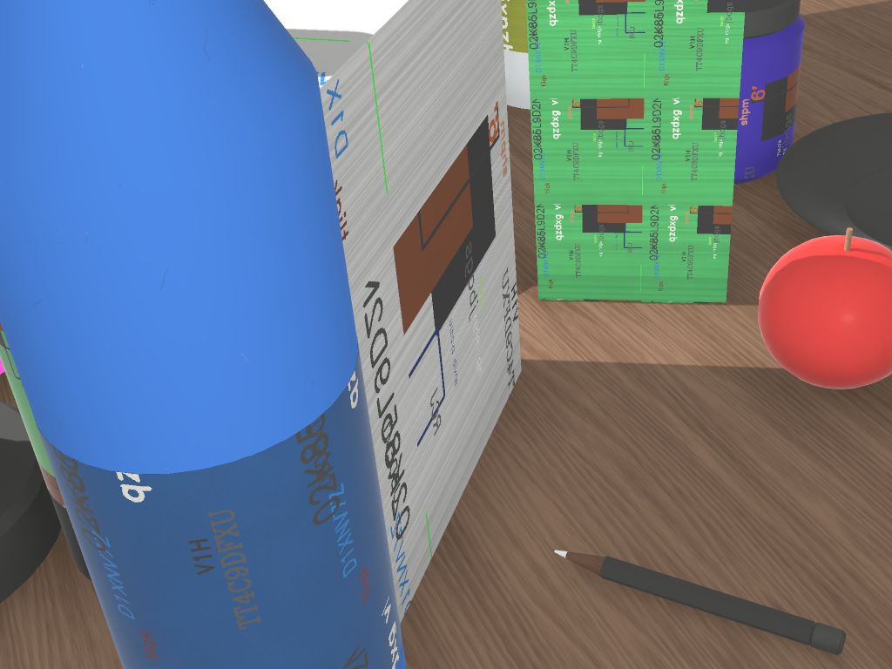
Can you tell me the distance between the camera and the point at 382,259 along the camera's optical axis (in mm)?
383

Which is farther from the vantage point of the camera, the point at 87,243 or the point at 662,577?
the point at 662,577

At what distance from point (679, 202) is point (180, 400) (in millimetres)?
350

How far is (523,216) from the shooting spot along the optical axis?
2.263 ft

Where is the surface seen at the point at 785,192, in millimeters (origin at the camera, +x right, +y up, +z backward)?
(183, 76, -644)

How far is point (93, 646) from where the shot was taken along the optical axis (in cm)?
45.0

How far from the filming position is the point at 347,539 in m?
0.330

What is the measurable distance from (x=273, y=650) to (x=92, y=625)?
158mm

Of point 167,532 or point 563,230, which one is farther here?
point 563,230

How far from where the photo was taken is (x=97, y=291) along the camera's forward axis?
0.259 meters

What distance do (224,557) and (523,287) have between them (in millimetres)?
347

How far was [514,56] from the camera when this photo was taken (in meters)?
0.791

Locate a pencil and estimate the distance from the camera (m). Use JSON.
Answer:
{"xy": [713, 602], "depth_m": 0.433}

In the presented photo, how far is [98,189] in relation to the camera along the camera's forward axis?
0.804ft

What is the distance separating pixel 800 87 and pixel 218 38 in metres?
0.628

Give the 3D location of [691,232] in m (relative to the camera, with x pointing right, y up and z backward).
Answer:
(0.119, 0.050, -0.579)

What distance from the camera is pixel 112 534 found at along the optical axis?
1.008ft

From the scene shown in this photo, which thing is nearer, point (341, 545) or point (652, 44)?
point (341, 545)
